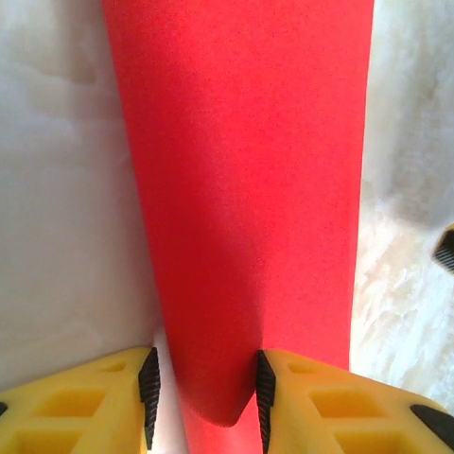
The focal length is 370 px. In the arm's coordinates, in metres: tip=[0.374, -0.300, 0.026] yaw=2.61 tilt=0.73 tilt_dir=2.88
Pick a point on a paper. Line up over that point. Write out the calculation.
Paper: pixel (239, 190)
Spot straight below the gripper: (204, 363)
Error right in the image ≈ 0.012 m
Error up in the image ≈ 0.043 m
Image right, in the arm's axes = (cos(yaw), sin(yaw)) = (cos(2.61), sin(2.61)) = (-0.862, 0.507)
Image up, in the arm's axes = (-sin(yaw), cos(yaw)) = (-0.507, -0.862)
Move = error right × image right + error up × image up = 0.012 × (-0.862, 0.507) + 0.043 × (-0.507, -0.862) = (-0.032, -0.031) m
Target = tip + move = (0.374, -0.300) + (-0.032, -0.031) = (0.342, -0.331) m
Length of the move = √((-0.032)² + (-0.031)²) = 0.045 m
Lined up already (within 0.02 m)? 0.045 ≥ 0.02, so no
